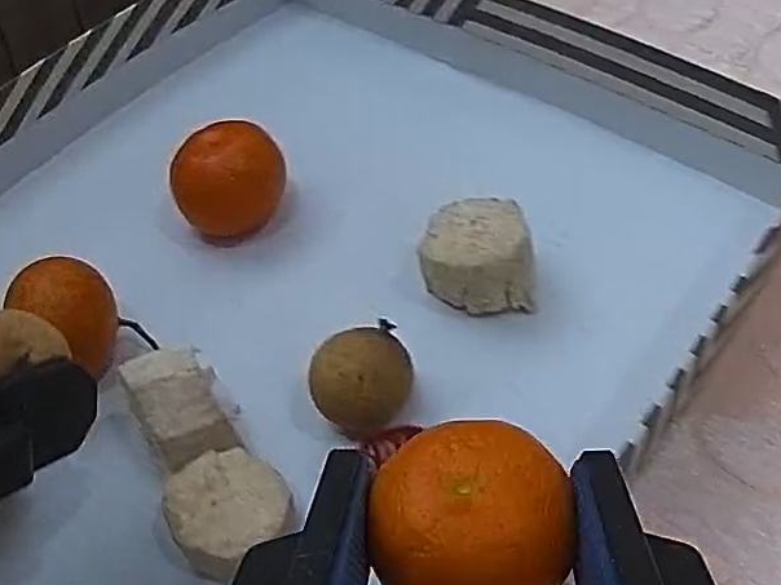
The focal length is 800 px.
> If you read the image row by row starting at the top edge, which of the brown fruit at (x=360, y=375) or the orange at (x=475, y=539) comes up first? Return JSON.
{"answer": "the brown fruit"}
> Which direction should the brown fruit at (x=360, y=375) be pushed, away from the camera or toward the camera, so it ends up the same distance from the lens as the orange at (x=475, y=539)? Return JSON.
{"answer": "toward the camera"}
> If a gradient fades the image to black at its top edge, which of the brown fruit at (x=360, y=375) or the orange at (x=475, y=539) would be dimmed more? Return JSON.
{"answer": "the brown fruit"}
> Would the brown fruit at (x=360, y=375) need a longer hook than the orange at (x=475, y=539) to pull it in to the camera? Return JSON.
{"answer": "yes"}
